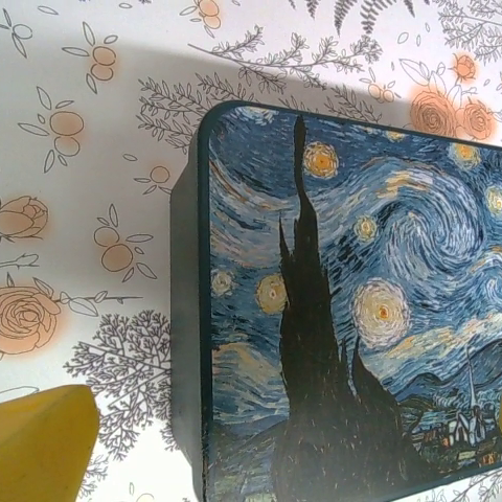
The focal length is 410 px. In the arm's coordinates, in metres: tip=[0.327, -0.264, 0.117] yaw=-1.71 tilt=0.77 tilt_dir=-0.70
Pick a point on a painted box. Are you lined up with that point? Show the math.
Painted box: pixel (369, 276)
Where the gripper would land if lowered vertically: (257, 386)
Error right in the picture ≈ 0.040 m
Error up in the picture ≈ 0.033 m
Picture right, in the arm's axes = (cos(yaw), sin(yaw)) = (cos(-1.71), sin(-1.71)) = (-0.139, -0.990)
Picture up, in the arm's axes = (-sin(yaw), cos(yaw)) = (0.990, -0.139)
Move = error right × picture right + error up × picture up = 0.040 × (-0.139, -0.990) + 0.033 × (0.990, -0.139) = (0.027, -0.044) m
Goal = tip + move = (0.327, -0.264) + (0.027, -0.044) = (0.354, -0.308) m
Length of the move = √(0.027² + (-0.044)²) = 0.052 m
Lined up (within 0.02 m)? 0.052 ≥ 0.02, so no
